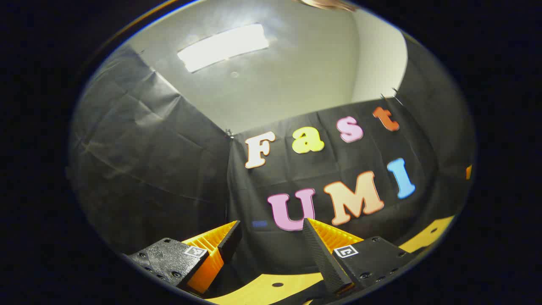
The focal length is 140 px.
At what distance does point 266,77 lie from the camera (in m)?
1.00

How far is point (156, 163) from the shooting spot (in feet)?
1.25
